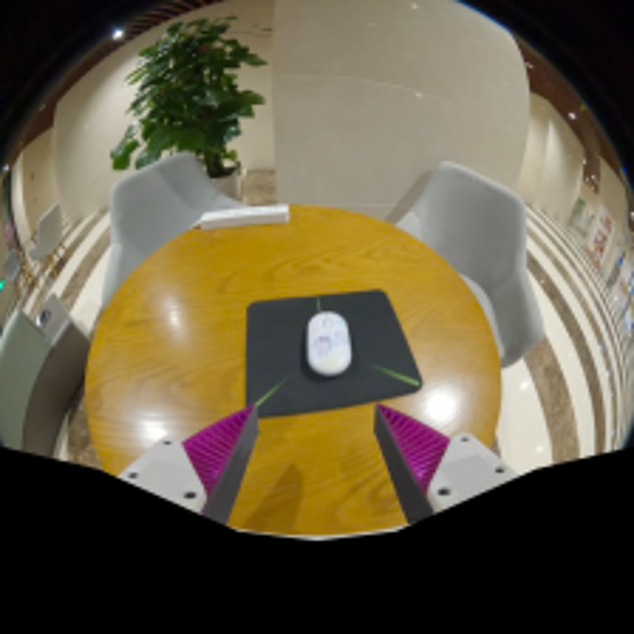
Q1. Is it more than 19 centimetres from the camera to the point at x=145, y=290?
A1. yep

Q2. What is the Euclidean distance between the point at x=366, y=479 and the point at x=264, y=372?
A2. ~20.1 centimetres

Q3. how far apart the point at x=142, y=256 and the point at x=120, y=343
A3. ~80.4 centimetres

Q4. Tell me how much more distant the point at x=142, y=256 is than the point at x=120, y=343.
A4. ~57.5 centimetres

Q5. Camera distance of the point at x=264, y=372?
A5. ~33.8 centimetres

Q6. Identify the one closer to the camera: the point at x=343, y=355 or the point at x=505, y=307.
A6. the point at x=343, y=355

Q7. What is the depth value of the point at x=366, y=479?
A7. ~24.8 centimetres

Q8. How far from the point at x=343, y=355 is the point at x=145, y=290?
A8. ~43.8 centimetres

